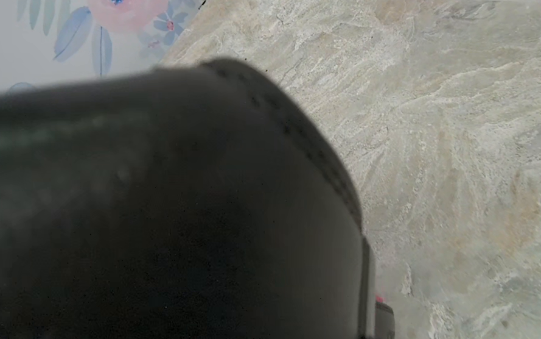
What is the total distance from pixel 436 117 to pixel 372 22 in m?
0.178

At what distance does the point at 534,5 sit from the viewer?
1.303ft

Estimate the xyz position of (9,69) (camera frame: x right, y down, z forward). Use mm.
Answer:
(-347, -134, 643)

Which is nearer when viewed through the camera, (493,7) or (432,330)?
(432,330)

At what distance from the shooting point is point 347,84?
0.482 m

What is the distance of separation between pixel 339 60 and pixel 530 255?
31.0cm

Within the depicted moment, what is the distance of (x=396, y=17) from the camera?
493 millimetres

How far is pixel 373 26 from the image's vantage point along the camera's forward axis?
506mm

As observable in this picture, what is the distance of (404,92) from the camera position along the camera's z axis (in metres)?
0.433

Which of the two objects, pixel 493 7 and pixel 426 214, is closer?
pixel 426 214

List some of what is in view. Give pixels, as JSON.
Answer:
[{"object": "belt", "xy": [83, 236]}]

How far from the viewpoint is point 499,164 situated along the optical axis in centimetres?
34.3

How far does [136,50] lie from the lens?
29.70 inches

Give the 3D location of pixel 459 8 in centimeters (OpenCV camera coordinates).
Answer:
(23.0, -18.3, 44.9)

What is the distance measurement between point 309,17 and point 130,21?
12.81 inches

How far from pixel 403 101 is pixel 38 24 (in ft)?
1.742

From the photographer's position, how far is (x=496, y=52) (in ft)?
1.301
